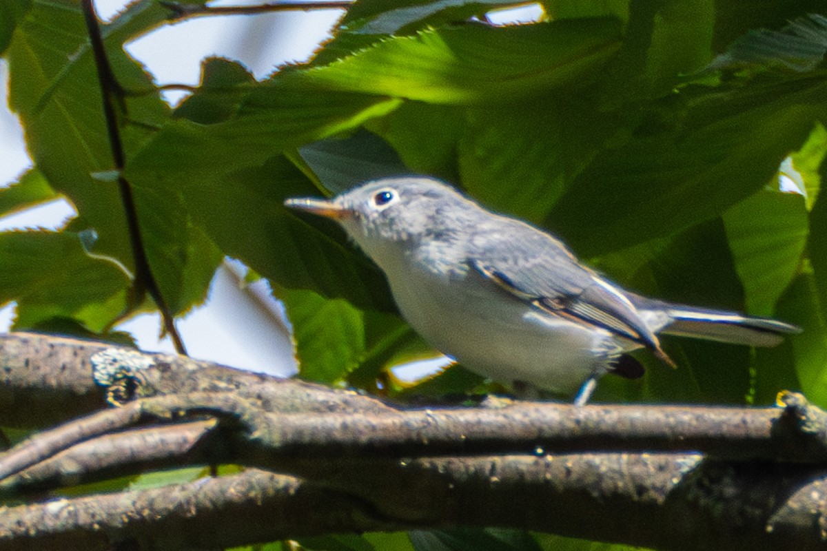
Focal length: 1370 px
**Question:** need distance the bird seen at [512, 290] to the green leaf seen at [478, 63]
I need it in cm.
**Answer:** 5.5 cm.

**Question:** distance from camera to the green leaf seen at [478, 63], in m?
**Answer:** 0.259 m.

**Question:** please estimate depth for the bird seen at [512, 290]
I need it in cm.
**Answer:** 29.1 cm.

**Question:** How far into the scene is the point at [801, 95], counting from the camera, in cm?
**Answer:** 25.4 cm.

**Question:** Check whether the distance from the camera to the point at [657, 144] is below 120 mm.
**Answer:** No.

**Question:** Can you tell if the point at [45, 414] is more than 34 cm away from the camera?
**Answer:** No.

